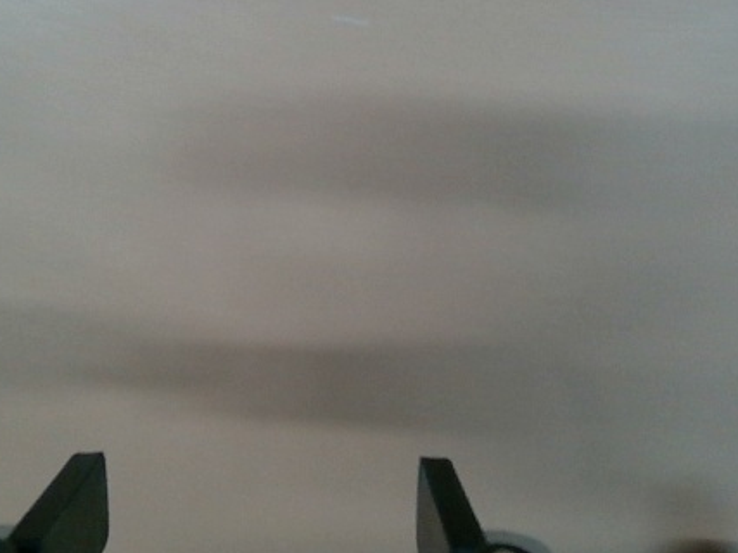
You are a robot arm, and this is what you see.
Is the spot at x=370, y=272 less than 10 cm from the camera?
no
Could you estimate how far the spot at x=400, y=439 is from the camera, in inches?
10.2 in
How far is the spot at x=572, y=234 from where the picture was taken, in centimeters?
23.8 cm
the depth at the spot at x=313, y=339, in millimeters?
242 mm
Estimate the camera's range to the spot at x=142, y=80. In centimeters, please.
20.5 cm
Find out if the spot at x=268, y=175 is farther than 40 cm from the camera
no
